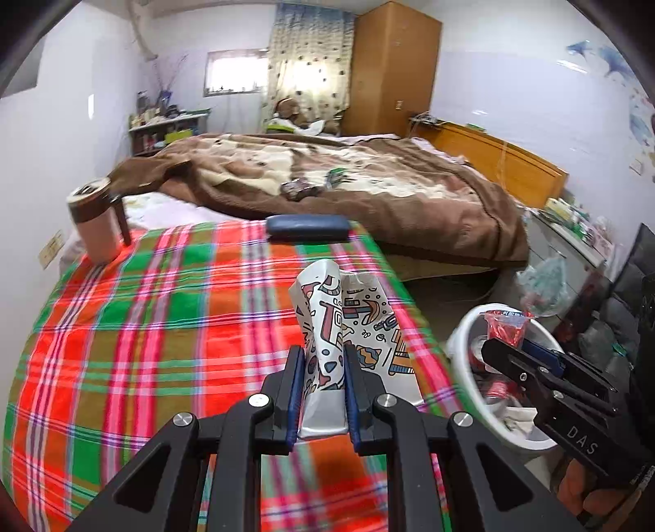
Estimate the distance that separates the spot at (453, 167) and the spot at (412, 97).
[A] 54.0 centimeters
[B] 234.4 centimeters
[C] 25.9 centimeters
[D] 112.5 centimeters
D
What's the range from the camera to the spot at (412, 97)?
[A] 163.4 centimeters
[B] 347.0 centimeters
[C] 736.8 centimeters
[D] 76.9 centimeters
A
Is the spot at (312, 232) located more distant from the camera compared to the spot at (358, 429)?
[A] No
[B] Yes
B
Work out how far the spot at (194, 227) is from the camera's viewpoint.
[A] 41.1 centimeters
[B] 84.3 centimeters
A
Need to know how much deeper the spot at (292, 127) is than the spot at (453, 167).
[A] 183.6 centimeters
[B] 89.2 centimeters
B
distance from camera to the spot at (378, 348)?
[A] 2.7 centimeters
[B] 12.8 centimeters
[C] 5.8 centimeters
B
I'd like to know the distance between the spot at (194, 227) and the spot at (292, 127).
[A] 117.5 centimeters
[B] 213.5 centimeters
[C] 64.7 centimeters
B
